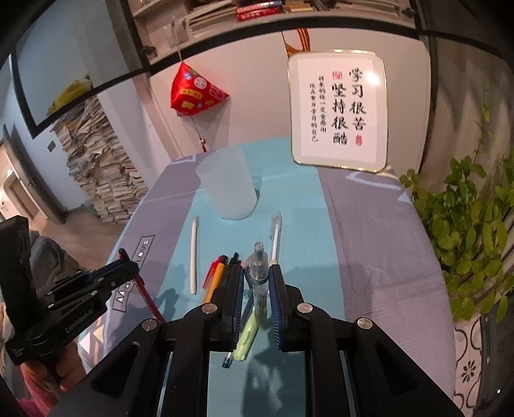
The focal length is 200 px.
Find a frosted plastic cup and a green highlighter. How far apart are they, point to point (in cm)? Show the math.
Frosted plastic cup: pixel (224, 174), depth ~ 25.7 cm
Green highlighter: pixel (247, 336), depth ~ 18.2 cm
Offset in the image plane ~ 18.6 cm
Depth offset = 25.7 - 18.2 = 7.5 cm
Total distance = sqrt(offset in the image plane**2 + depth offset**2) = sqrt(18.6**2 + 7.5**2) = 20.1 cm
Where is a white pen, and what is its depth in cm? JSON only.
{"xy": [195, 219], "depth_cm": 34.1}
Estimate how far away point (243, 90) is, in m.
0.57
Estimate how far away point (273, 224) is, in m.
0.29
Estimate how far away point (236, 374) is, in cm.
16.1
